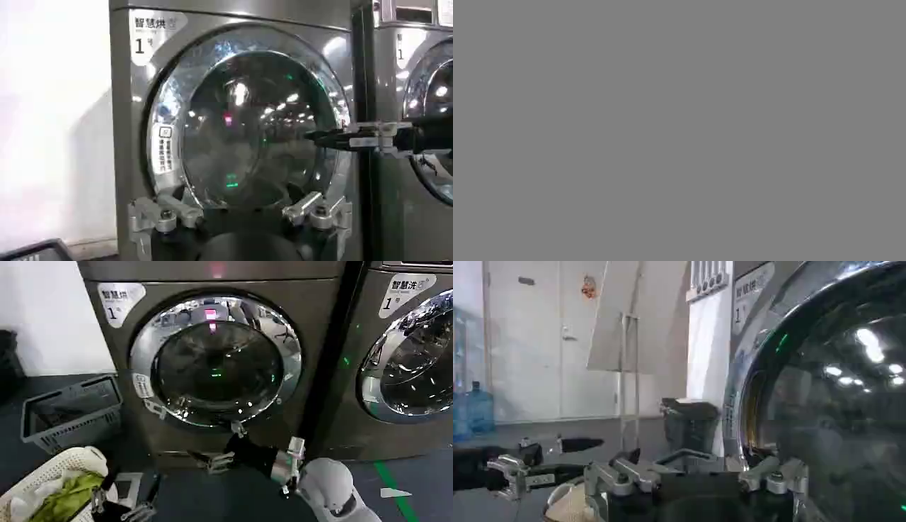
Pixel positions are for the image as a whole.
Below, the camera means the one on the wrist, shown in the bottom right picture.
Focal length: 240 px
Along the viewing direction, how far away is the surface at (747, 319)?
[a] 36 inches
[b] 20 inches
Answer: b
